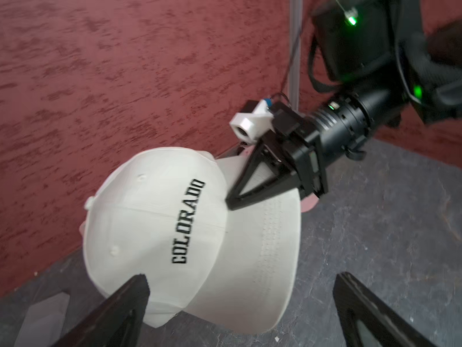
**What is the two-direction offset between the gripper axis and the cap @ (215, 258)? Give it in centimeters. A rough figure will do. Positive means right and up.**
[-3, -8]

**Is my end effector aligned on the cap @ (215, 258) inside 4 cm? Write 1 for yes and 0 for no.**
0

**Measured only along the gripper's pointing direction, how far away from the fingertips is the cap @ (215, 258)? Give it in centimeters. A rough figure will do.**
8

